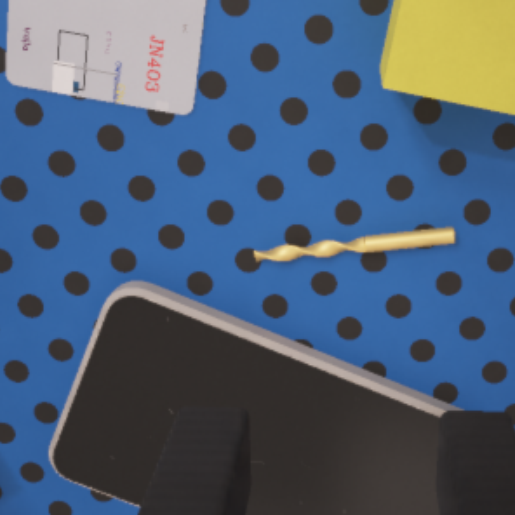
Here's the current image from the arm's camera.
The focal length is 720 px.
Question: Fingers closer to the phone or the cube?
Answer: The cube.

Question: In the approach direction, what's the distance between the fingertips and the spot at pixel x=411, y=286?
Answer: Roughly 11.4 centimetres.

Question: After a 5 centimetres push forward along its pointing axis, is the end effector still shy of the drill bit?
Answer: Yes.

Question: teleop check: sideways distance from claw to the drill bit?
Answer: 0.5 centimetres to the right.

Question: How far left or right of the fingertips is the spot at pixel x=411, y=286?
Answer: 1.9 centimetres to the right.

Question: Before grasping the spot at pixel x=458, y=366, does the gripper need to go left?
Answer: No.

